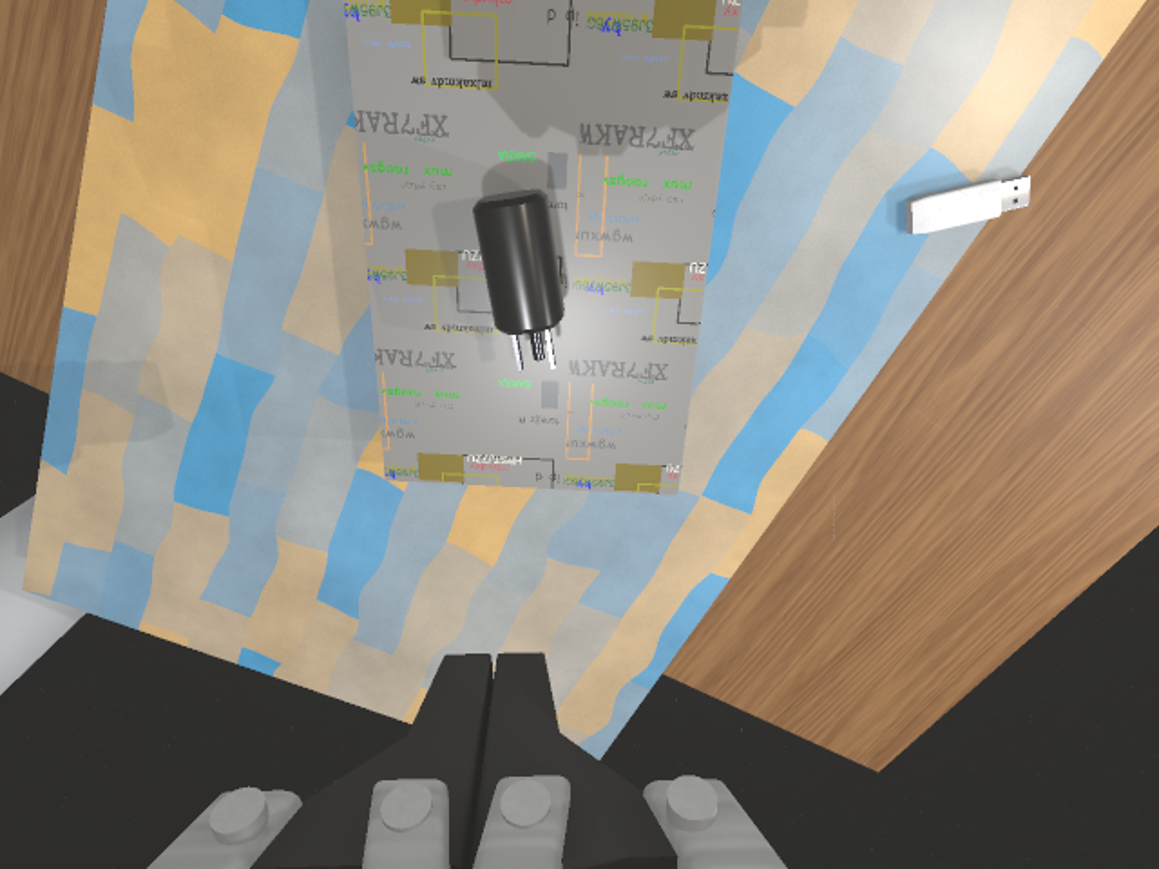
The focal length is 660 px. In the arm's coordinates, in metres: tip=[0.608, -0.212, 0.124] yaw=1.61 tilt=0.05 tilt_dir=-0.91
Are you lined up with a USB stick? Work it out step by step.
USB stick: at (966, 203)
Where the gripper would land: (562, 316)
Error right in the picture ≈ 0.169 m
Error up in the picture ≈ 0.038 m
Picture right, in the arm's axes = (cos(yaw), sin(yaw)) = (cos(1.61), sin(1.61)) = (-0.039, 0.999)
Picture up, in the arm's axes = (-sin(yaw), cos(yaw)) = (-0.999, -0.039)
Move = error right × picture right + error up × picture up = 0.169 × (-0.039, 0.999) + 0.038 × (-0.999, -0.039) = (-0.045, 0.167) m
New position = tip + move = (0.608, -0.212) + (-0.045, 0.167) = (0.563, -0.045) m
Length of the move = √((-0.045)² + 0.167²) = 0.173 m
Lined up (within 0.02 m)? 0.173 ≥ 0.02, so no
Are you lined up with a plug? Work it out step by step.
Plug: at (520, 267)
Where the gripper would land: (562, 316)
Error right in the picture ≈ -0.012 m
Error up in the picture ≈ 0.026 m
Picture right, in the arm's axes = (cos(yaw), sin(yaw)) = (cos(1.61), sin(1.61)) = (-0.039, 0.999)
Picture up, in the arm's axes = (-sin(yaw), cos(yaw)) = (-0.999, -0.039)
Move = error right × picture right + error up × picture up = -0.012 × (-0.039, 0.999) + 0.026 × (-0.999, -0.039) = (-0.026, -0.013) m
New position = tip + move = (0.608, -0.212) + (-0.026, -0.013) = (0.582, -0.225) m
Length of the move = √((-0.026)² + (-0.013)²) = 0.029 m
Lined up (within 0.02 m)? 0.029 ≥ 0.02, so no
